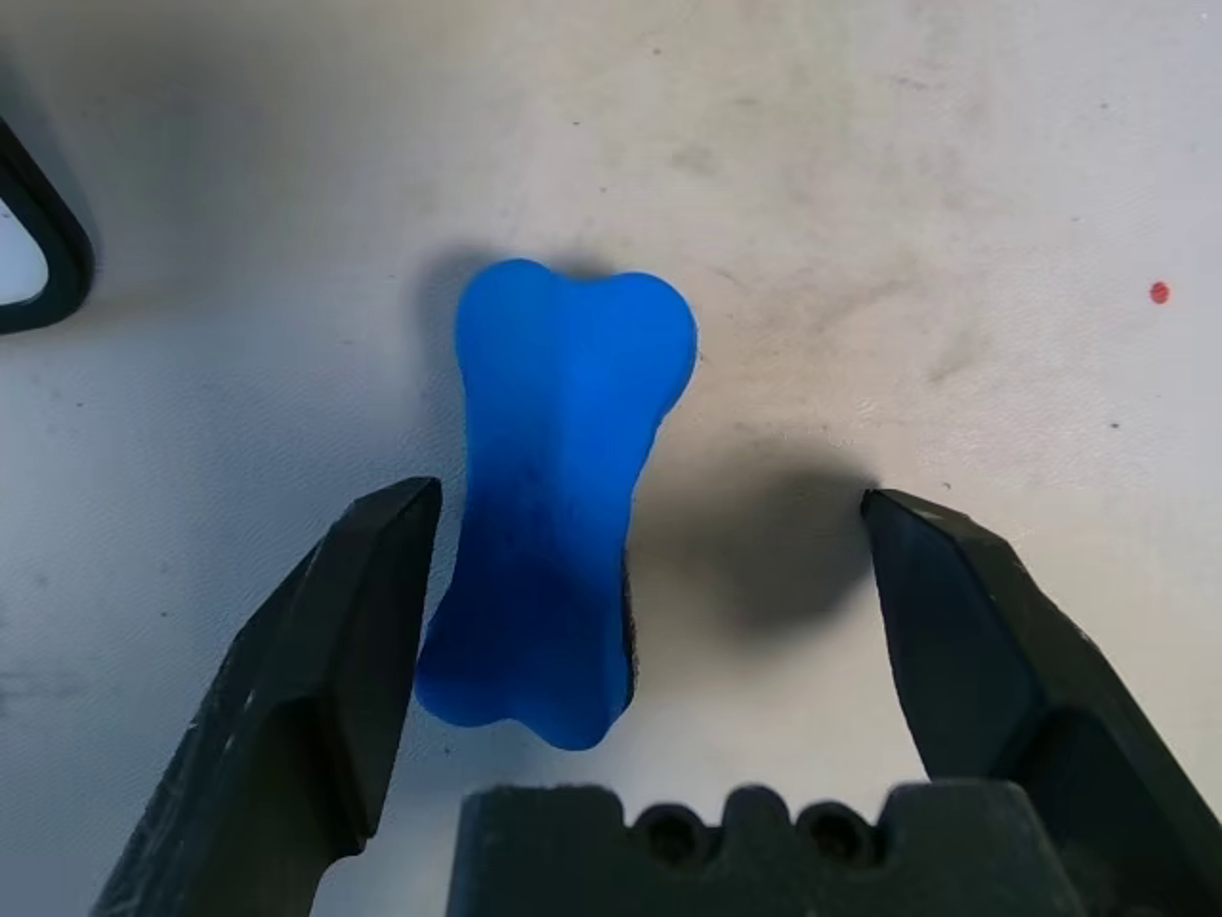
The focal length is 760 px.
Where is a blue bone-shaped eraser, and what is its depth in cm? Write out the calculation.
Position in the image: (554, 497)
Endpoints: (530, 728), (583, 278)
Span in the image = √((583 - 530)² + (728 - 278)²) = 453 px
Actual span ≈ 6.9 cm
Depth = focal length · actual span / span in the image = 760 · 6.9 / 453 = 11.6 cm
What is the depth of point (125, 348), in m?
0.12
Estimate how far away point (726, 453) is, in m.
0.13
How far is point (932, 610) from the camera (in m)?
0.10
